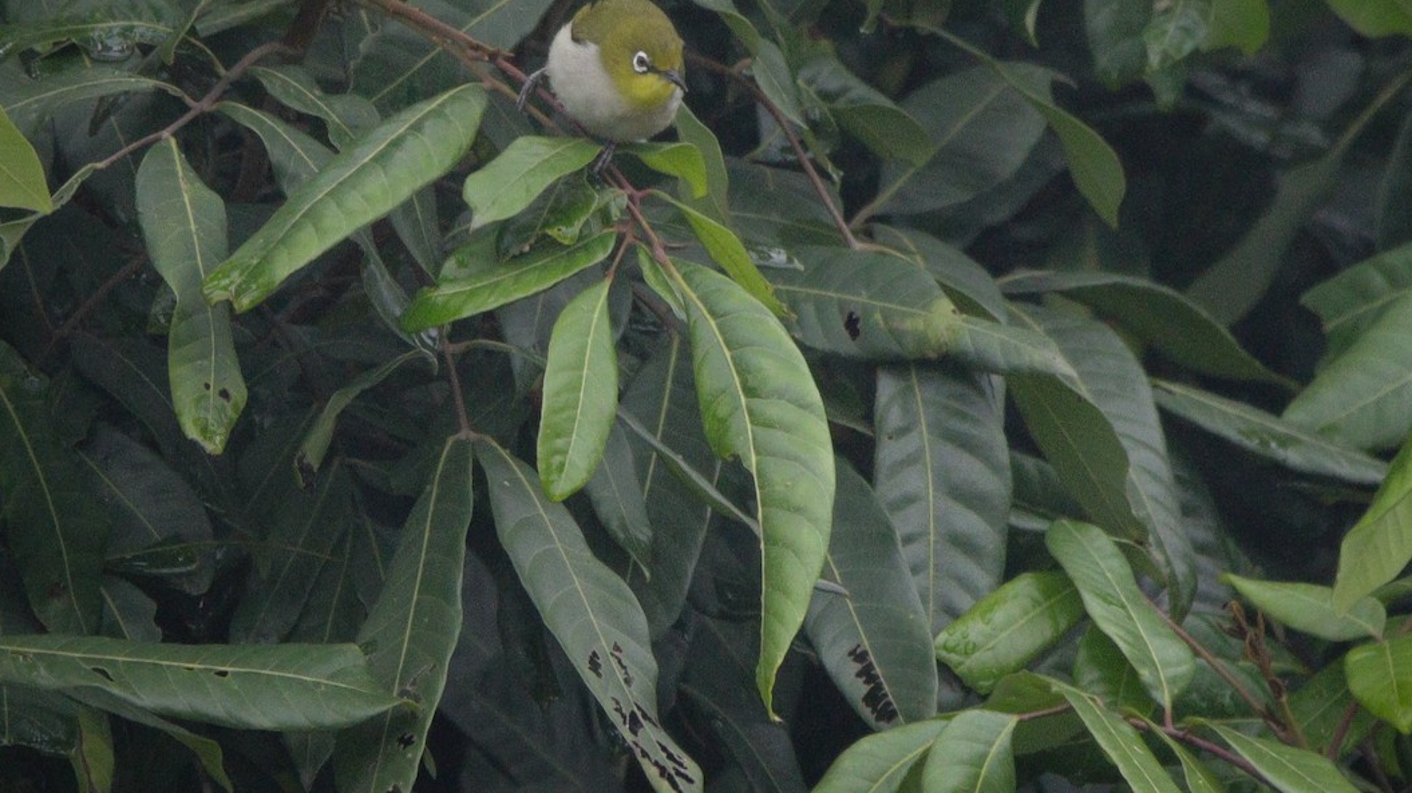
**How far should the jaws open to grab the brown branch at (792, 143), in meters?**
approximately 0.003 m

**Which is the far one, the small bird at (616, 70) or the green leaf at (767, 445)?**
the small bird

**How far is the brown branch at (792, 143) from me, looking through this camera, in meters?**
approximately 0.691 m

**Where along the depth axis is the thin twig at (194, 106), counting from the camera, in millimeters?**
approximately 646 mm

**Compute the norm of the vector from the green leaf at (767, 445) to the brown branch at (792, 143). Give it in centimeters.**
approximately 15.0 cm

